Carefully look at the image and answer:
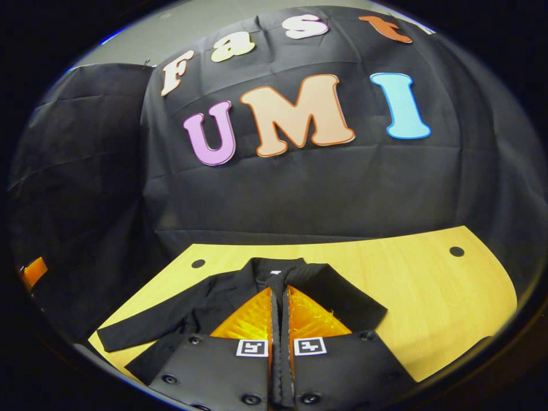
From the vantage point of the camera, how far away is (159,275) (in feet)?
1.84

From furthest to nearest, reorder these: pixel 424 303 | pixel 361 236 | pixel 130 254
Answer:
pixel 130 254 > pixel 361 236 > pixel 424 303

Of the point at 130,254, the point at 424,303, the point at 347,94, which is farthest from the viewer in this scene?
the point at 130,254

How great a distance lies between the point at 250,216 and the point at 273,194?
166 millimetres

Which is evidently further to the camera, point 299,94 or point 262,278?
point 299,94

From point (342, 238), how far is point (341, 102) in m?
0.58

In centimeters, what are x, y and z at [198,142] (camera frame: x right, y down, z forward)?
(-35.5, -35.1, 81.0)

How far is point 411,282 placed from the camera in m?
0.32

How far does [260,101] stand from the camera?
63.1 centimetres

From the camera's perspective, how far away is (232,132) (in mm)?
733

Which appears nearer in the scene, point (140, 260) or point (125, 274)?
point (125, 274)

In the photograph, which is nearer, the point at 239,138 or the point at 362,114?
the point at 362,114

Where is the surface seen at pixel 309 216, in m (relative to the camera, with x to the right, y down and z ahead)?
(0.139, 0.047, 0.735)

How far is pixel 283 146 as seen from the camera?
0.68 m

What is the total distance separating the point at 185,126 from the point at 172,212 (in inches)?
22.47

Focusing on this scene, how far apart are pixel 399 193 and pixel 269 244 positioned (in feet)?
1.96

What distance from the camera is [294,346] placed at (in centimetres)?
5.8

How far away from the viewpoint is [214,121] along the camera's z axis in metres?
0.74

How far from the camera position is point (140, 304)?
385 millimetres

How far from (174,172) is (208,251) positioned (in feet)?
1.82

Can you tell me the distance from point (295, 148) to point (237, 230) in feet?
1.67

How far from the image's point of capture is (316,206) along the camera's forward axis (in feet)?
2.33

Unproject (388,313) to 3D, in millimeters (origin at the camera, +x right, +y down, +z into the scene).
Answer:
(228, 234, 259)
